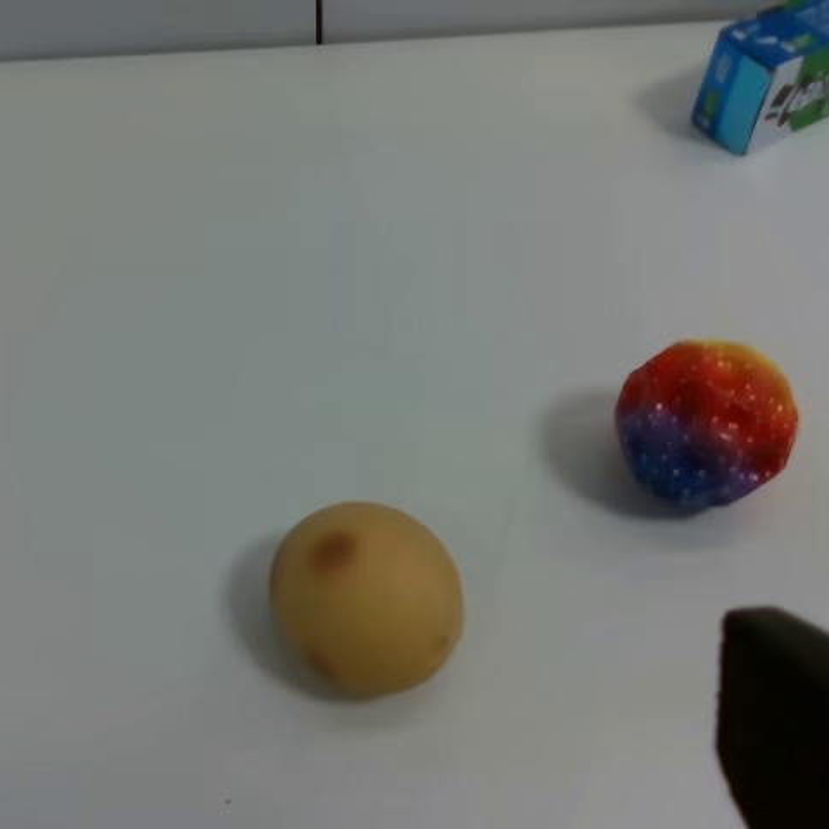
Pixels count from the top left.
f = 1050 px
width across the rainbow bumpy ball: 0.070 meters.
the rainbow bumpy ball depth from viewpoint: 0.423 meters.
